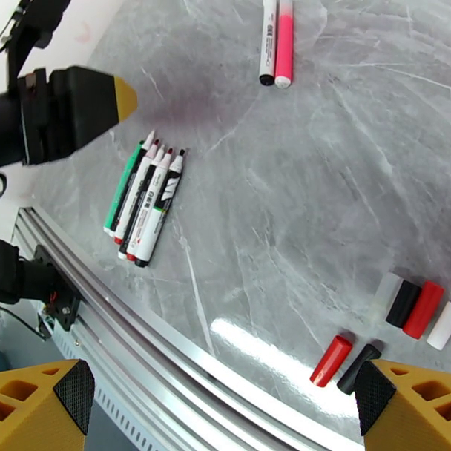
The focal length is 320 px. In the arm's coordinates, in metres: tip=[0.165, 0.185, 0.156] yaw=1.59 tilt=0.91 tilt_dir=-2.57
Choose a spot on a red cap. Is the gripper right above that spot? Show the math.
Red cap: pixel (340, 346)
Spot straight below the gripper: (336, 337)
Error right in the image ≈ 0.004 m
Error up in the image ≈ -0.007 m
Image right, in the arm's axes = (cos(yaw), sin(yaw)) = (cos(1.59), sin(1.59)) = (-0.019, 1.000)
Image up, in the arm's axes = (-sin(yaw), cos(yaw)) = (-1.000, -0.019)
Move = error right × image right + error up × image up = 0.004 × (-0.019, 1.000) + (-0.007) × (-1.000, -0.019) = (0.007, 0.004) m
Goal = tip + move = (0.165, 0.185) + (0.007, 0.004) = (0.172, 0.189) m
Distance to move = √(0.007² + 0.004²) = 0.008 m
Lined up (within 0.02 m)? 0.008 < 0.02, so yes
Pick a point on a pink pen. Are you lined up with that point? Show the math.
Pink pen: pixel (283, 74)
Spot straight below the gripper: (336, 337)
Error right in the image ≈ -0.022 m
Error up in the image ≈ 0.230 m
Image right, in the arm's axes = (cos(yaw), sin(yaw)) = (cos(1.59), sin(1.59)) = (-0.019, 1.000)
Image up, in the arm's axes = (-sin(yaw), cos(yaw)) = (-1.000, -0.019)
Move = error right × image right + error up × image up = -0.022 × (-0.019, 1.000) + 0.230 × (-1.000, -0.019) = (-0.230, -0.026) m
Goal = tip + move = (0.165, 0.185) + (-0.230, -0.026) = (-0.065, 0.159) m
Distance to move = √((-0.230)² + (-0.026)²) = 0.231 m
Lined up (within 0.02 m)? 0.231 ≥ 0.02, so no
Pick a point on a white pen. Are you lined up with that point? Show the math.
White pen: pixel (159, 174)
Spot straight below the gripper: (336, 337)
Error right in the image ≈ -0.174 m
Error up in the image ≈ 0.164 m
Image right, in the arm's axes = (cos(yaw), sin(yaw)) = (cos(1.59), sin(1.59)) = (-0.019, 1.000)
Image up, in the arm's axes = (-sin(yaw), cos(yaw)) = (-1.000, -0.019)
Move = error right × image right + error up × image up = -0.174 × (-0.019, 1.000) + 0.164 × (-1.000, -0.019) = (-0.161, -0.177) m
Goal = tip + move = (0.165, 0.185) + (-0.161, -0.177) = (0.004, 0.008) m
Distance to move = √((-0.161)² + (-0.177)²) = 0.239 m
Lined up (within 0.02 m)? 0.239 ≥ 0.02, so no
